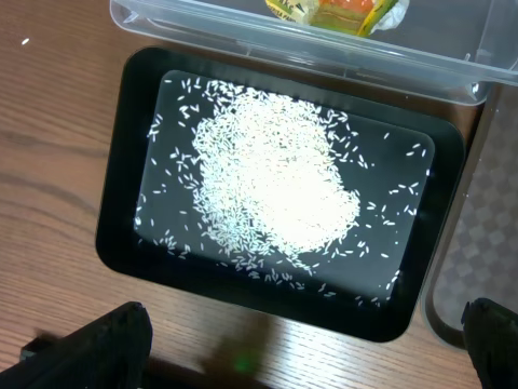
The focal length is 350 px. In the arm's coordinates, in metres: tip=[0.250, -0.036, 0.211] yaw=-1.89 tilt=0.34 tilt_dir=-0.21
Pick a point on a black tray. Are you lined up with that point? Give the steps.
Black tray: at (373, 322)
Spot straight below the gripper: (312, 202)
Offset right in the picture ≈ 0.057 m
Offset up in the picture ≈ -0.105 m
Picture right, in the arm's axes = (cos(yaw), sin(yaw)) = (cos(-1.89), sin(-1.89)) = (-0.314, -0.949)
Picture up, in the arm's axes = (-sin(yaw), cos(yaw)) = (0.949, -0.314)
Move = offset right × picture right + offset up × picture up = 0.057 × (-0.314, -0.949) + (-0.105) × (0.949, -0.314) = (-0.118, -0.021) m
Target = tip + move = (0.250, -0.036) + (-0.118, -0.021) = (0.132, -0.057) m
Distance to move = √((-0.118)² + (-0.021)²) = 0.120 m
Lined up (within 0.02 m)? 0.120 ≥ 0.02, so no
